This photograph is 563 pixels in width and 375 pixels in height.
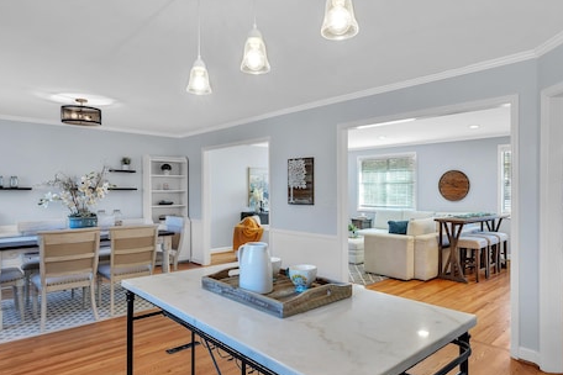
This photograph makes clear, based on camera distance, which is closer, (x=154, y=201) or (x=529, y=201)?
(x=529, y=201)

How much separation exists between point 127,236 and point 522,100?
3741mm

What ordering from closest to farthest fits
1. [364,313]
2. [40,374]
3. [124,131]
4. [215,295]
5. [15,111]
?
1. [364,313]
2. [215,295]
3. [40,374]
4. [15,111]
5. [124,131]

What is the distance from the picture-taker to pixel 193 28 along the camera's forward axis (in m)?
2.49

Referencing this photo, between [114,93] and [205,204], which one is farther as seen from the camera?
[205,204]

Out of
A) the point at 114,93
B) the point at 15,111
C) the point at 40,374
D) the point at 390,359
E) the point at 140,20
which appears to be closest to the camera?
the point at 390,359

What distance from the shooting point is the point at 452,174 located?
7.45m

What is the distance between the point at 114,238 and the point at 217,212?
4.00m

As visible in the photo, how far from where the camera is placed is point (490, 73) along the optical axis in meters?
2.94

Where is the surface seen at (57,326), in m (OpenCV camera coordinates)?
(-2.12, 1.32, 3.77)

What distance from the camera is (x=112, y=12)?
90.0 inches

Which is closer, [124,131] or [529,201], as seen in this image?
[529,201]

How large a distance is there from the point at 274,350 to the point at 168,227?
13.9 feet

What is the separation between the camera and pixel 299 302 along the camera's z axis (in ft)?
4.43

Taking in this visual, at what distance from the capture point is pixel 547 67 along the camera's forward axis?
2543 millimetres

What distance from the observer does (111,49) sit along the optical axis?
9.45 feet

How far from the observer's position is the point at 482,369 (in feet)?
8.79

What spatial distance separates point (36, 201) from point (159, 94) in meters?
2.93

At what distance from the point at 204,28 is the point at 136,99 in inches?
88.2

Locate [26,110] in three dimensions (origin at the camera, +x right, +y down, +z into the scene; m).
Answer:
(-3.21, -0.97, 5.07)

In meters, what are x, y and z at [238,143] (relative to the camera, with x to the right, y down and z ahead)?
(-0.61, -0.64, 5.65)

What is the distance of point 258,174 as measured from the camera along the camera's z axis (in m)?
8.53

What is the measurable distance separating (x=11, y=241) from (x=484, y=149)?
7.31m
